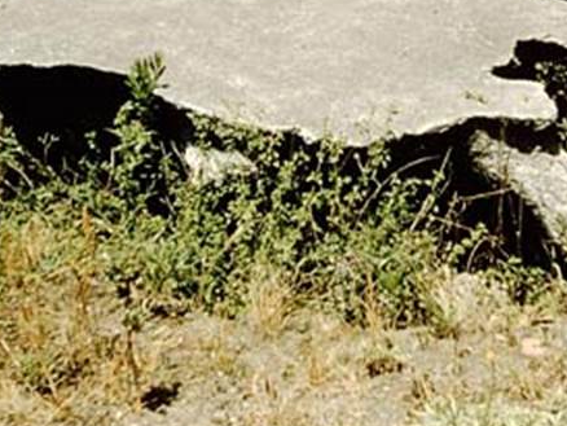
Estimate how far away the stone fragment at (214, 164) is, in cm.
457.0
